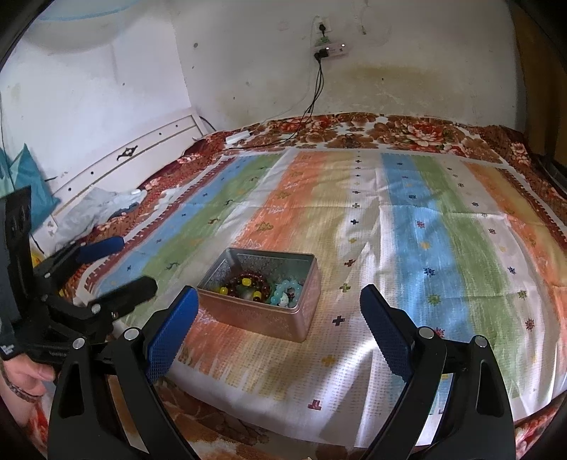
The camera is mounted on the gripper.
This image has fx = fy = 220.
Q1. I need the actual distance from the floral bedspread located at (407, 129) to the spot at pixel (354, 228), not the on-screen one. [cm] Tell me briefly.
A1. Straight-line distance, the floral bedspread located at (407, 129) to the spot at pixel (354, 228): 73.6 centimetres.

